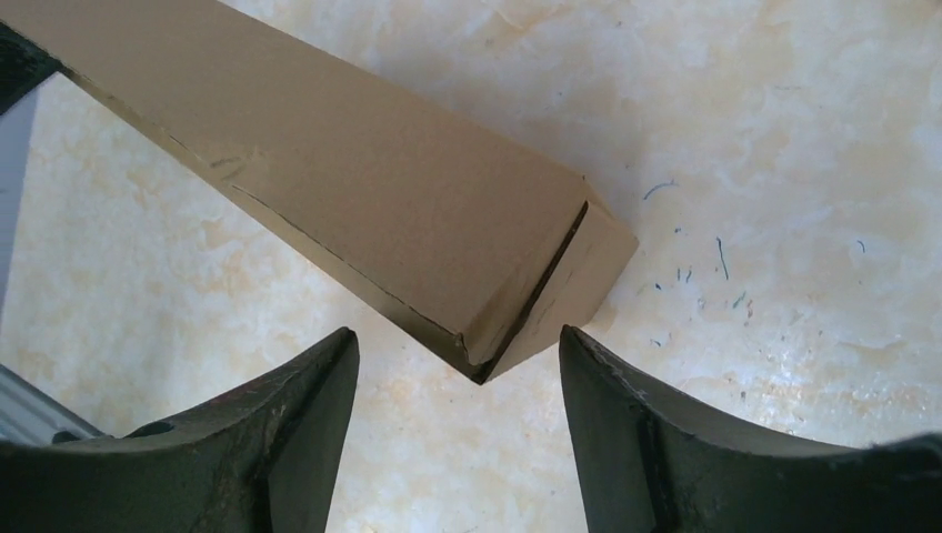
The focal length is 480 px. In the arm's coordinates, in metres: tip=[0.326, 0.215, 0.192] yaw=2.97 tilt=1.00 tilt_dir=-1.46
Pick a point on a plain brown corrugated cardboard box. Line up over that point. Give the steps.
Plain brown corrugated cardboard box: pixel (466, 233)
Spot straight below the gripper: (569, 320)
Gap right in the picture ≈ 0.013 m, after correcting for the viewing angle (in raw pixels, the point is left of the landing spot)
Gap up in the picture ≈ 0.028 m
Picture right, in the arm's axes = (cos(yaw), sin(yaw)) = (cos(2.97), sin(2.97)) = (-0.985, 0.171)
Picture up, in the arm's axes = (-sin(yaw), cos(yaw)) = (-0.171, -0.985)
Move = gap right * picture right + gap up * picture up = 0.013 * (-0.985, 0.171) + 0.028 * (-0.171, -0.985) = (-0.018, -0.025) m
New position = tip + move = (0.326, 0.215) + (-0.018, -0.025) = (0.308, 0.190) m
Distance to move = sqrt((-0.018)^2 + (-0.025)^2) = 0.031 m
Lined up already (within 0.02 m)? 0.031 >= 0.02, so no
